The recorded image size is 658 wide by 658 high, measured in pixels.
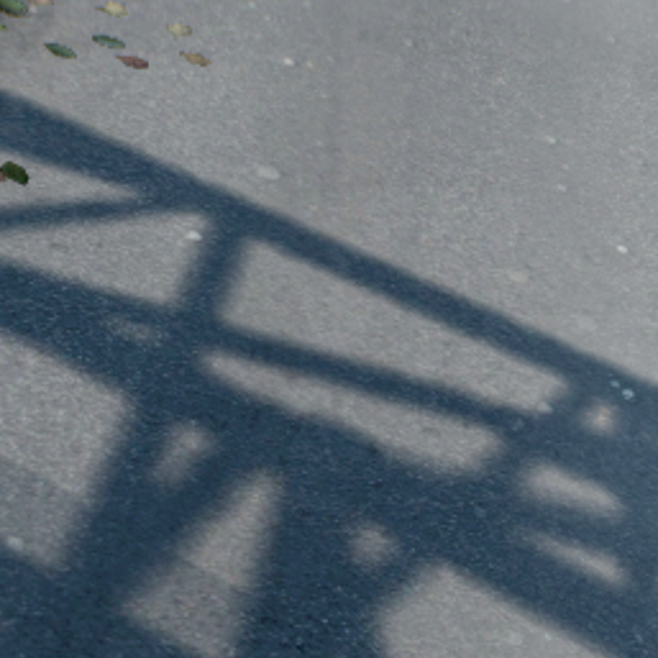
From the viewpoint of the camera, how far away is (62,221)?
12.8 ft

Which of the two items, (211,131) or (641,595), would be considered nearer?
(641,595)

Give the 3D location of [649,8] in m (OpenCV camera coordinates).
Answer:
(2.69, -2.60, 7.23)

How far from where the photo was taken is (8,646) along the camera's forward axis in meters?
2.48

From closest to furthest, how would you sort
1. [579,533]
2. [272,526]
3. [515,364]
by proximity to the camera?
1. [272,526]
2. [579,533]
3. [515,364]

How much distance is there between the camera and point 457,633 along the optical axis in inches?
111

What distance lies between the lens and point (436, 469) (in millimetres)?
3329

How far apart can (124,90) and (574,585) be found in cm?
346

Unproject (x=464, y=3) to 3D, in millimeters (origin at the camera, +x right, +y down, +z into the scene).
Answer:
(1021, -2338, 6457)

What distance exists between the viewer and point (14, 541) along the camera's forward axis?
2.73 metres

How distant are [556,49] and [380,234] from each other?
2846mm

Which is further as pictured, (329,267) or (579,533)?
(329,267)

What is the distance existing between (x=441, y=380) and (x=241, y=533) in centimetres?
124

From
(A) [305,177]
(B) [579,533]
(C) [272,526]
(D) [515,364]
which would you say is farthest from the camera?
(A) [305,177]

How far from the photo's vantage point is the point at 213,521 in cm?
295

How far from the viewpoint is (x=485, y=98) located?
5.55 metres

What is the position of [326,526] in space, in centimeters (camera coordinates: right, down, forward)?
(-1, 76, 303)

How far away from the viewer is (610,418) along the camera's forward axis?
3754 mm

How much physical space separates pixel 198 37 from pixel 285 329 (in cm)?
239

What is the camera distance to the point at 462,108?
17.7ft

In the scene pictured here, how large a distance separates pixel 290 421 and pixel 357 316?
74 centimetres

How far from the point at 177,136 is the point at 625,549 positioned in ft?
9.98
